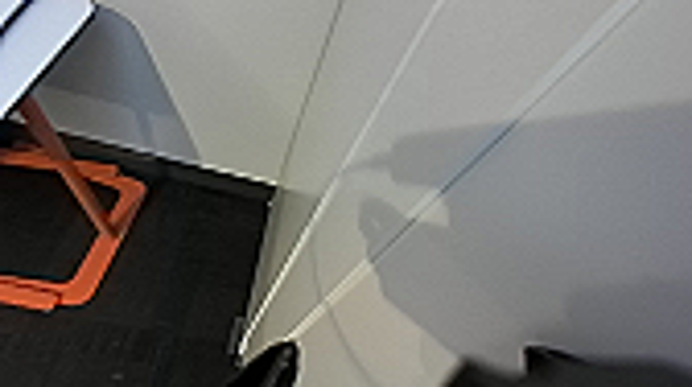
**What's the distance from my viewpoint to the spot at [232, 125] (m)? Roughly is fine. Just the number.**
1.16

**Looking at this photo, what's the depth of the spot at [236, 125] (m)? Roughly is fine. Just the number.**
1.16

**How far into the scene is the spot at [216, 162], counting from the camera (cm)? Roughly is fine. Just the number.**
130

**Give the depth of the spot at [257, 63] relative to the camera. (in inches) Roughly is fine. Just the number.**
38

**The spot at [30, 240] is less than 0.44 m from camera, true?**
No

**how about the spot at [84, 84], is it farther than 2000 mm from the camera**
No

